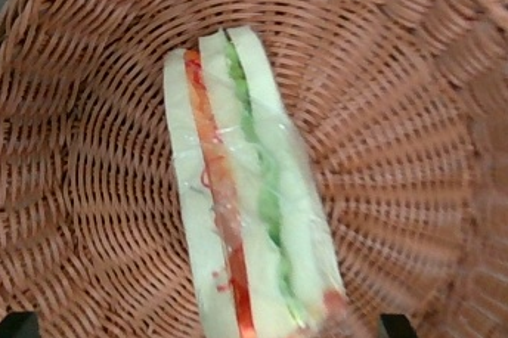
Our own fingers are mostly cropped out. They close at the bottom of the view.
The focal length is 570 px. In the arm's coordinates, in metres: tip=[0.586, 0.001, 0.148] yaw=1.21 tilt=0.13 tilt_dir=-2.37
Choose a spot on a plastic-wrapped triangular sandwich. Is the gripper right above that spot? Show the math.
Plastic-wrapped triangular sandwich: at (248, 205)
Spot straight below the gripper: (240, 258)
Error right in the picture ≈ 0.002 m
Error up in the picture ≈ 0.019 m
Picture right, in the arm's axes = (cos(yaw), sin(yaw)) = (cos(1.21), sin(1.21)) = (0.353, 0.936)
Picture up, in the arm's axes = (-sin(yaw), cos(yaw)) = (-0.936, 0.353)
Move = error right · picture right + error up · picture up = 0.002 · (0.353, 0.936) + 0.019 · (-0.936, 0.353) = (-0.017, 0.009) m
New position = tip + move = (0.586, 0.001) + (-0.017, 0.009) = (0.569, 0.010) m
Length of the move = √((-0.017)² + 0.009²) = 0.019 m
Lined up (within 0.02 m)? 0.019 < 0.02, so yes
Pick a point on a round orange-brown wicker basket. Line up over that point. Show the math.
Round orange-brown wicker basket: at (74, 59)
Spot straight below the gripper: (240, 258)
Error right in the picture ≈ -0.095 m
Error up in the picture ≈ 0.079 m
Picture right, in the arm's axes = (cos(yaw), sin(yaw)) = (cos(1.21), sin(1.21)) = (0.353, 0.936)
Picture up, in the arm's axes = (-sin(yaw), cos(yaw)) = (-0.936, 0.353)
Move = error right · picture right + error up · picture up = -0.095 · (0.353, 0.936) + 0.079 · (-0.936, 0.353) = (-0.107, -0.061) m
New position = tip + move = (0.586, 0.001) + (-0.107, -0.061) = (0.479, -0.060) m
Length of the move = √((-0.107)² + (-0.061)²) = 0.123 m
Lined up before moving (within 0.02 m)? 0.123 ≥ 0.02, so no
